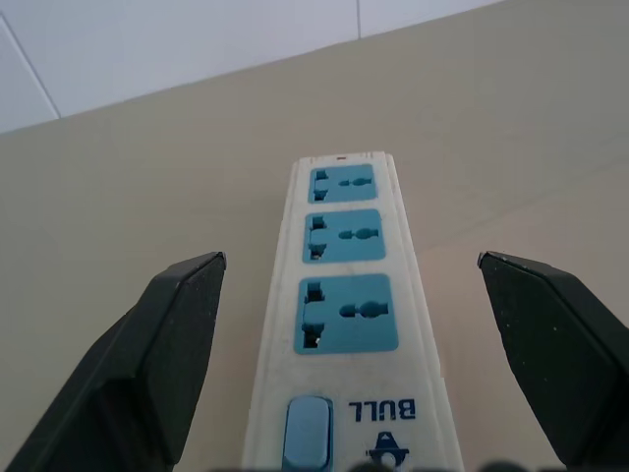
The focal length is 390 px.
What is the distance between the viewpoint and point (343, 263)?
0.452 feet

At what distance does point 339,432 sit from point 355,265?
59 mm

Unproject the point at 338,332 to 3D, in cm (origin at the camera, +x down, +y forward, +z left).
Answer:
(2.8, 11.6, -0.7)

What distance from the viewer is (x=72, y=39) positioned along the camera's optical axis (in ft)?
1.36

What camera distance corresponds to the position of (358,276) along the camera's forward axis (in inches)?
5.22

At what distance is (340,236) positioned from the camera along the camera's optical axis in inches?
5.96

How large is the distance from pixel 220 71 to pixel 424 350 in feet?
1.60

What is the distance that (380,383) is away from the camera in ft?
0.34

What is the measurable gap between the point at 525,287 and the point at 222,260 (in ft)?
0.24

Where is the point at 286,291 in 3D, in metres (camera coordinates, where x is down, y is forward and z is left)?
(0.018, 0.130, 0.010)

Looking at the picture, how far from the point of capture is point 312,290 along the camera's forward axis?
0.437ft

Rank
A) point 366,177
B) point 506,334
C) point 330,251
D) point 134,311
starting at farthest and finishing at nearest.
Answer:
point 366,177, point 330,251, point 506,334, point 134,311

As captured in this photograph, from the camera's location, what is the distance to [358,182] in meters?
0.18

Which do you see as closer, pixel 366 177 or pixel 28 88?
pixel 366 177

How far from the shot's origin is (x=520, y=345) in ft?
0.28

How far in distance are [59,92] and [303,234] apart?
1.418 feet

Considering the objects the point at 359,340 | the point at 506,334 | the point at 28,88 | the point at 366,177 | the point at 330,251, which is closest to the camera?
the point at 506,334

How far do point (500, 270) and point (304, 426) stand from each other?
0.06 meters

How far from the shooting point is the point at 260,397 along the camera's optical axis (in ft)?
0.33

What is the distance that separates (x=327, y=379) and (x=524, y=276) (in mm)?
55

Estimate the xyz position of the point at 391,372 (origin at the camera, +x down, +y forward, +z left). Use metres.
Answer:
(0.037, 0.106, -0.021)

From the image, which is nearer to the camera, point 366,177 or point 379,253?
point 379,253
